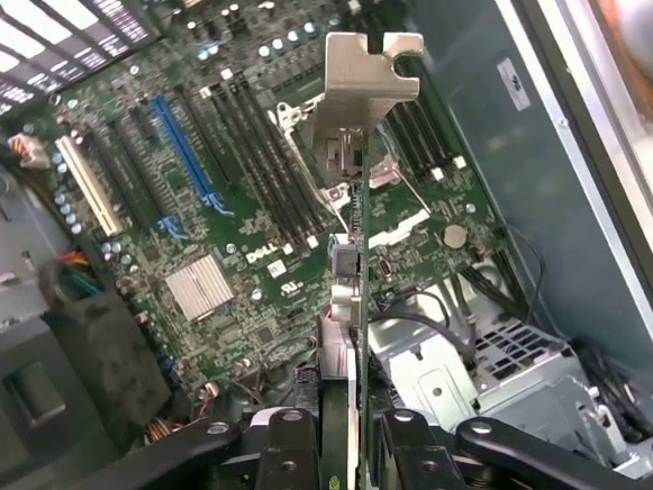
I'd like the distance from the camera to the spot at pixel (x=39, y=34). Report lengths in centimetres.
28.3 centimetres
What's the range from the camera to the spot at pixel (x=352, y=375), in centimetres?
13.6 centimetres
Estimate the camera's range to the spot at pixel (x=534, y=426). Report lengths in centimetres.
30.6 centimetres
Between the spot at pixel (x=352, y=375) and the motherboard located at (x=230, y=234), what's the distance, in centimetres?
25.4 centimetres
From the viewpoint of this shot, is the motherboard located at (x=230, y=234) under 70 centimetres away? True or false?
True
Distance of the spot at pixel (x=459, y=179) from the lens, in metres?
0.374 metres
